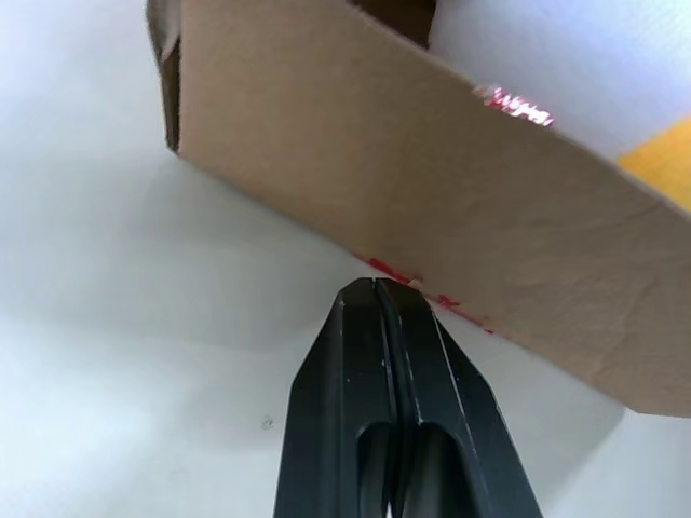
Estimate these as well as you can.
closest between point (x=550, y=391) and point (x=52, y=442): point (x=52, y=442)
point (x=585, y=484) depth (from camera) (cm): 10.9
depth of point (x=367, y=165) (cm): 6.5
